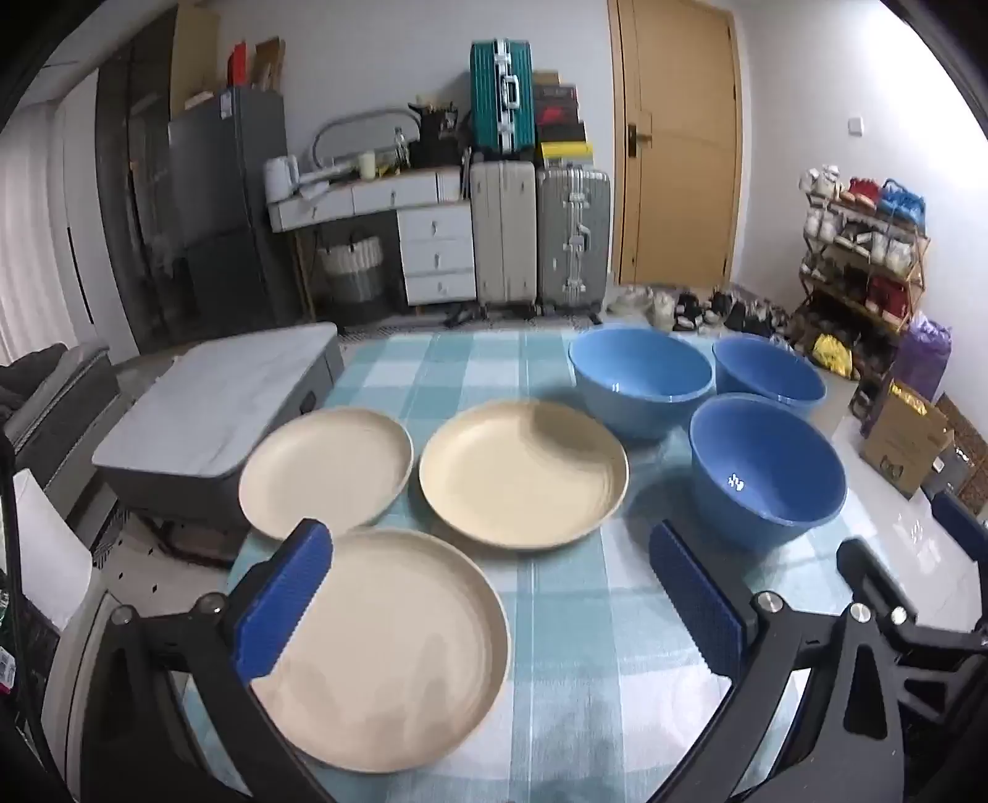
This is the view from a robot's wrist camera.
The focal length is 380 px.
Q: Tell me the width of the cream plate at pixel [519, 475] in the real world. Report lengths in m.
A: ~0.196 meters
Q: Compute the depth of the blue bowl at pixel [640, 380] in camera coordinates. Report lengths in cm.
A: ~46.2 centimeters
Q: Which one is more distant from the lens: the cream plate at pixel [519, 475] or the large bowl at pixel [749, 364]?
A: The large bowl
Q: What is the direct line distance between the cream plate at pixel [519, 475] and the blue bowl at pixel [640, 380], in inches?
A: ~8.4 inches
